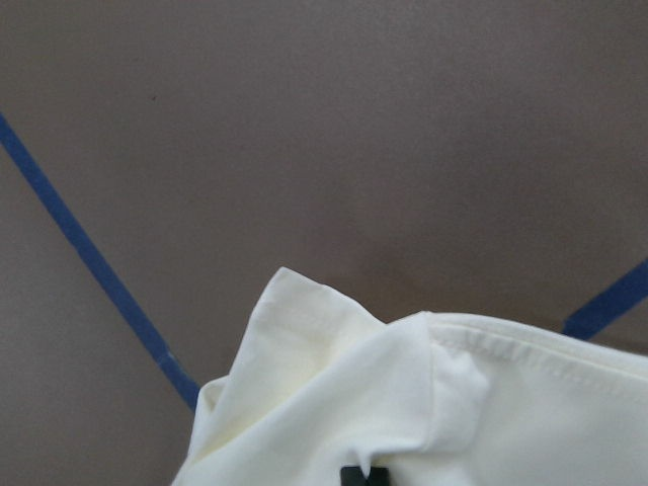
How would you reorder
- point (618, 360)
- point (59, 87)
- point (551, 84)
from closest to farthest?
point (618, 360) → point (551, 84) → point (59, 87)

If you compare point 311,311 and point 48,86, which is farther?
point 48,86

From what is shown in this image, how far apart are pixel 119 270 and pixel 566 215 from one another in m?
0.19

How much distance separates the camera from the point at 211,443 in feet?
0.58

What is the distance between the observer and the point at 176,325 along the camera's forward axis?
212 mm

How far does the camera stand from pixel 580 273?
0.536 ft

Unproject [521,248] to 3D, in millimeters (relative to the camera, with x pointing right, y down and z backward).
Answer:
(71, 3, -169)

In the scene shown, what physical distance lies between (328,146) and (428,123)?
0.133ft

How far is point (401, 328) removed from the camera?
158mm

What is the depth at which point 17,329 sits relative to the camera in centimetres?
23.9

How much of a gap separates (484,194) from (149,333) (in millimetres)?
158

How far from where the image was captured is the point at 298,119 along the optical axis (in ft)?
0.64

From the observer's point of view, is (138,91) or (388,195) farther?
(138,91)

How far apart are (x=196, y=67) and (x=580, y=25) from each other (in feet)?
0.50

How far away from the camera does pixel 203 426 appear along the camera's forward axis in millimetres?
180

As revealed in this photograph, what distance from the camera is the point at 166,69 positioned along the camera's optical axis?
0.21 m

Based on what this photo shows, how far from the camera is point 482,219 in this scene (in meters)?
0.17

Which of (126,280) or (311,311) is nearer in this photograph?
(311,311)

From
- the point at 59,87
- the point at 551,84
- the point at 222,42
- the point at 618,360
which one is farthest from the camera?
the point at 59,87

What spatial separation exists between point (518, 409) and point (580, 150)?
0.09 meters

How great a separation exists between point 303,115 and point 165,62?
73 mm

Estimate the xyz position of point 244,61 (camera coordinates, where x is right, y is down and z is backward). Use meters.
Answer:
(-0.035, -0.078, -0.202)

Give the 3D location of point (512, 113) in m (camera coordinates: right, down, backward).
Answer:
(0.068, -0.046, -0.170)
